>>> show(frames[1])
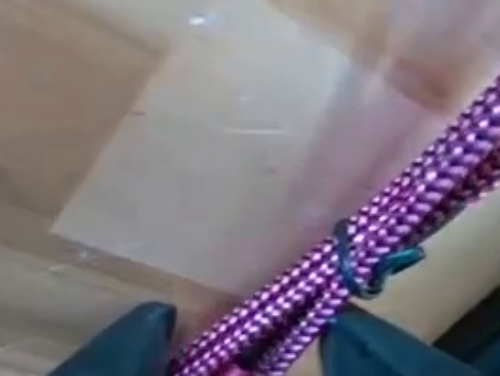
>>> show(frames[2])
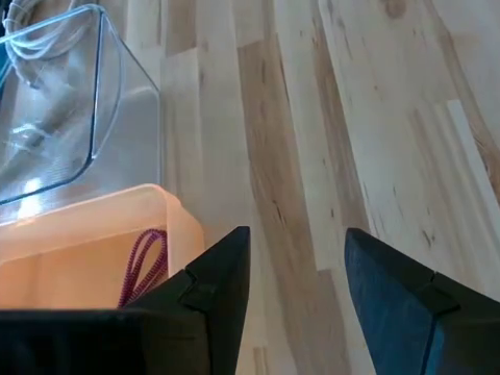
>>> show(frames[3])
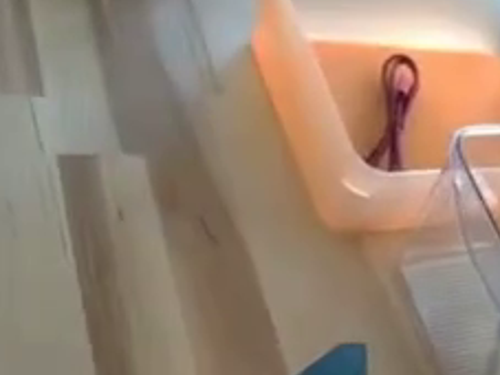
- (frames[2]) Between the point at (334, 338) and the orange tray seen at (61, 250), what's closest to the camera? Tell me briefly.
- Closer: the point at (334, 338)
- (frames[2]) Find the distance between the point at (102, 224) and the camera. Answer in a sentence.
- I'd estimate 29.6 cm.
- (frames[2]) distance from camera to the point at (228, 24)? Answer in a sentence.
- It's roughly 36.9 cm from the lens.
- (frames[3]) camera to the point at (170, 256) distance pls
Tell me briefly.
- Roughly 38.7 cm from the viewpoint.
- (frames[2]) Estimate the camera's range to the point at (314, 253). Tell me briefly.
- Around 25.4 cm.
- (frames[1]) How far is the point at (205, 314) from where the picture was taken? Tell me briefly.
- Approximately 9.9 cm.
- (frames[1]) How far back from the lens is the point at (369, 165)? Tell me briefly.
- About 9.3 cm.
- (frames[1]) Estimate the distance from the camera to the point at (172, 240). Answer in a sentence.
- The camera is 9.1 cm from the point at (172, 240).
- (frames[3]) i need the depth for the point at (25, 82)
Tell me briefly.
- Looks like 43.1 cm.
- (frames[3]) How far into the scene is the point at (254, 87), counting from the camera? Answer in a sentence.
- It's roughly 48.3 cm from the lens.
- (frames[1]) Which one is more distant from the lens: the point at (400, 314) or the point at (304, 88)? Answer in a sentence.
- The point at (400, 314) lies farther out.
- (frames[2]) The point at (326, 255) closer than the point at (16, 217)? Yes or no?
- Yes.
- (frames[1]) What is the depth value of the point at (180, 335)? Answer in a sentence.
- The depth is 9.9 cm.
